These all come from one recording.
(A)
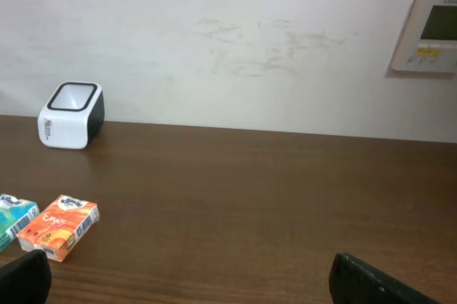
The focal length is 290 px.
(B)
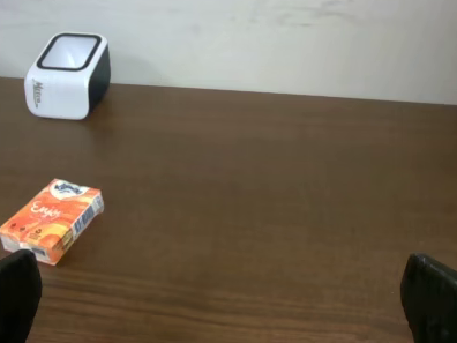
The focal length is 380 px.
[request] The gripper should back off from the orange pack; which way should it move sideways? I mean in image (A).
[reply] right
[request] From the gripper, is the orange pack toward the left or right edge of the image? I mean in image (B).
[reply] left
